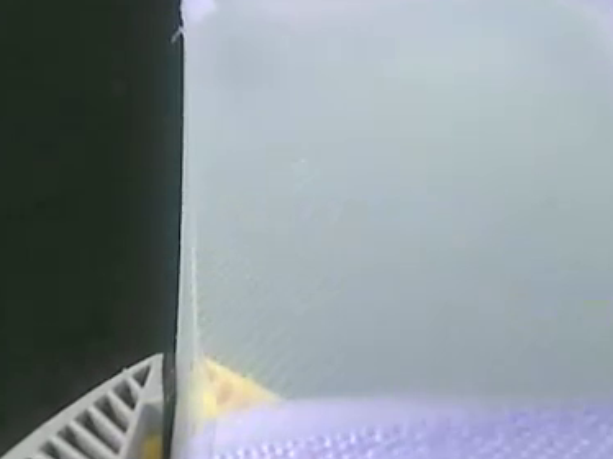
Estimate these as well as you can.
| pixel x=156, y=258 depth (from camera) | 0.234 meters |
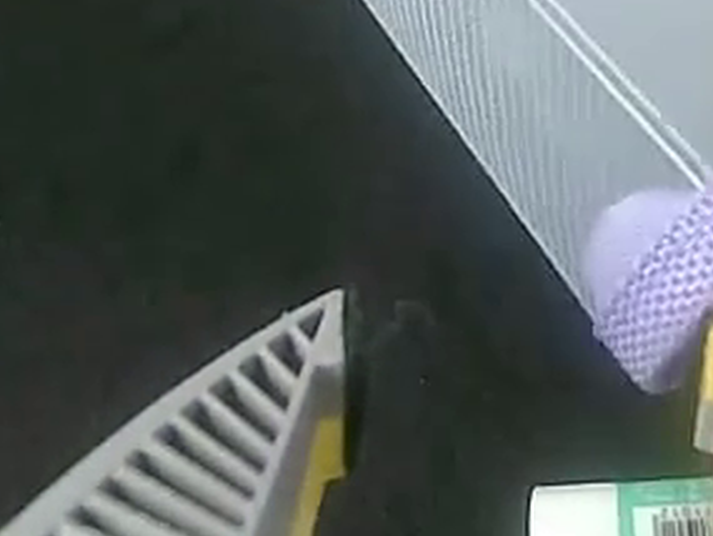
| pixel x=333, y=179 depth (from camera) | 0.228 meters |
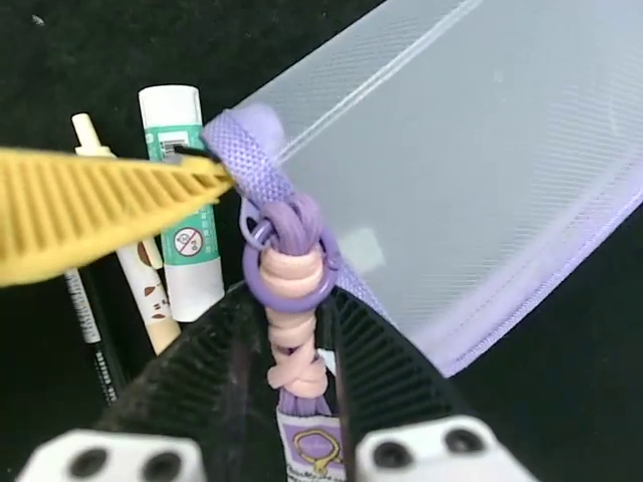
| pixel x=439, y=74 depth (from camera) | 0.174 meters |
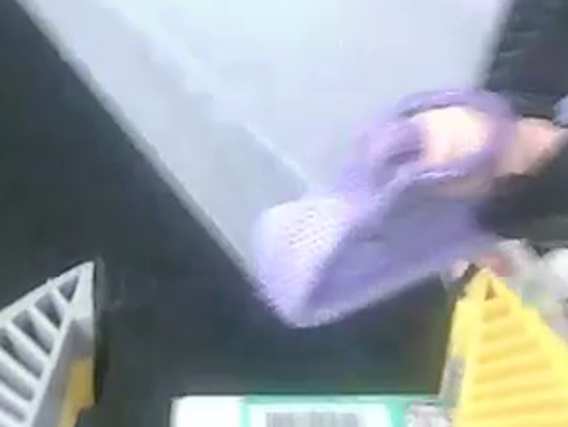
| pixel x=376, y=414 depth (from camera) | 0.193 meters |
